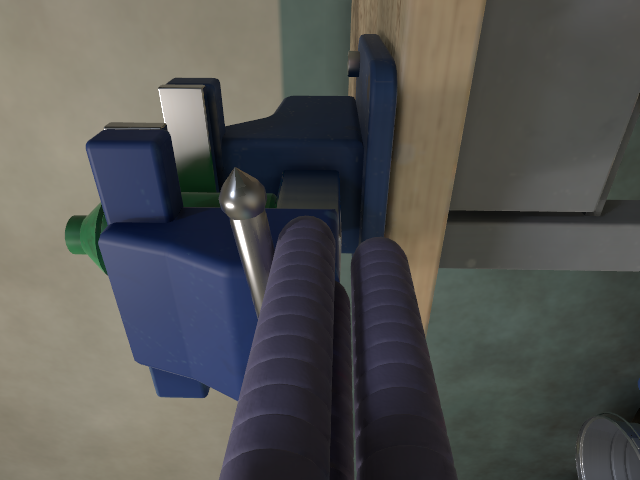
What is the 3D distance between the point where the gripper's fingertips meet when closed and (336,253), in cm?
2.4

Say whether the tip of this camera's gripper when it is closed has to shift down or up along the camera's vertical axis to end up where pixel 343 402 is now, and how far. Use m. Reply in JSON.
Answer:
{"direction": "down", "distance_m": 0.032}

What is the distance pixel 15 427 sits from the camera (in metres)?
1.41

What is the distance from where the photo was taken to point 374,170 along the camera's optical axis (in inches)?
9.65

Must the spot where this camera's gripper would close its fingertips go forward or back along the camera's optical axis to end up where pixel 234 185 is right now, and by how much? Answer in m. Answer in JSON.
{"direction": "back", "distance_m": 0.029}

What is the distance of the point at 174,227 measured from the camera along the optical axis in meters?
0.18

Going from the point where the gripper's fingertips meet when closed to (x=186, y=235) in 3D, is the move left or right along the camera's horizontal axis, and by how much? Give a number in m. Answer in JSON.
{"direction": "left", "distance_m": 0.057}

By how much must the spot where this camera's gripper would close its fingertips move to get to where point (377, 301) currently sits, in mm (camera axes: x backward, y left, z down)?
(36, -8, 9)

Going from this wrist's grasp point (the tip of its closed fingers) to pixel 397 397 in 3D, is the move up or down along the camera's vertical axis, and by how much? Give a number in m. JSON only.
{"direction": "down", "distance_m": 0.023}

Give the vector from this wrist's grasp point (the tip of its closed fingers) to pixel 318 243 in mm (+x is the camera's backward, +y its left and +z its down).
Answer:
(26, 6, -4)

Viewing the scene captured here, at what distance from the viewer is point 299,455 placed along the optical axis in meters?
0.07

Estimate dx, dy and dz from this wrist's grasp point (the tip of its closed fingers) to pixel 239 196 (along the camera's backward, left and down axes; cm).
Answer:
(3.0, 2.5, -1.6)

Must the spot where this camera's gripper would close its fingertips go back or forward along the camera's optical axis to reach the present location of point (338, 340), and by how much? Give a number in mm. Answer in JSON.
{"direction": "back", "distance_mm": 24}

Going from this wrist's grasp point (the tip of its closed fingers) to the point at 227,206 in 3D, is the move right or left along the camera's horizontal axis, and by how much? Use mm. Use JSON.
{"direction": "left", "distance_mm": 29}

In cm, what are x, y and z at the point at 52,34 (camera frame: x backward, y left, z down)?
(-79.3, 47.8, -36.7)

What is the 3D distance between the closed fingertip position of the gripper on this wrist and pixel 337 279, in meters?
0.02

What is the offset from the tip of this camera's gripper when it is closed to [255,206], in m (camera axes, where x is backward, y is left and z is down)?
(0.028, 0.022, -0.014)

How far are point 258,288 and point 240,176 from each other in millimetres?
34
